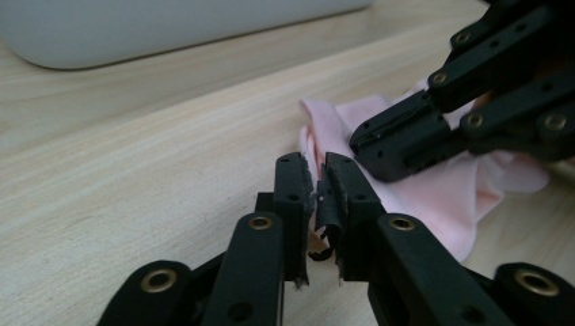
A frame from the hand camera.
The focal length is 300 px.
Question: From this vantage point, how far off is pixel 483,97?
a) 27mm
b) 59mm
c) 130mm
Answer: c) 130mm

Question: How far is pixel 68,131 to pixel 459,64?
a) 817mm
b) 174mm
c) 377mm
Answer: b) 174mm

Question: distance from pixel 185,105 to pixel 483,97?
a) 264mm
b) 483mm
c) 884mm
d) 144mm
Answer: d) 144mm

